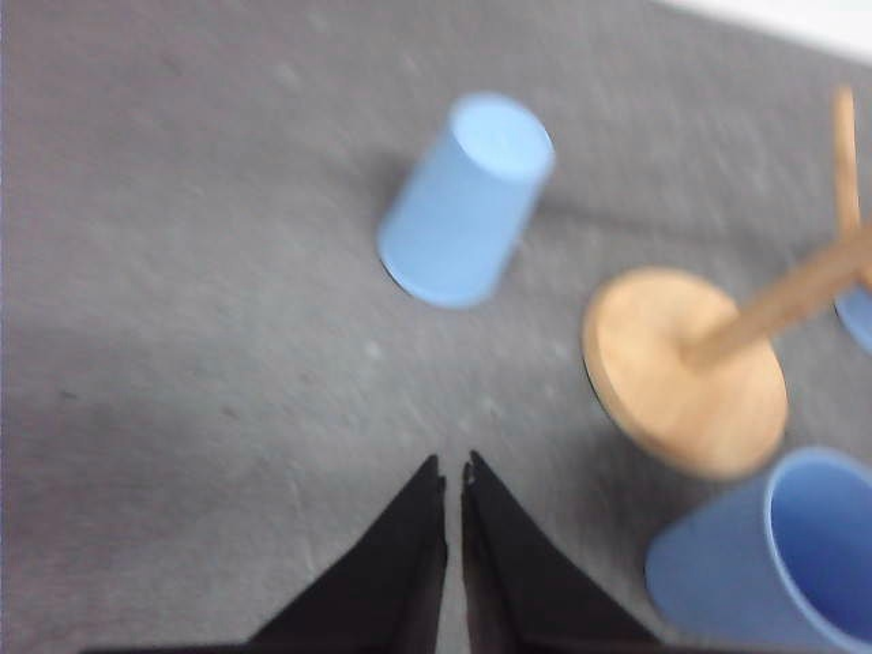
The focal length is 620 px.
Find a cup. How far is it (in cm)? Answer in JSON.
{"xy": [450, 232], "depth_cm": 35.3}
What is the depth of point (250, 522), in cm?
29.8
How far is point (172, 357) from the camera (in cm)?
32.8
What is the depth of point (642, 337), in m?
0.421
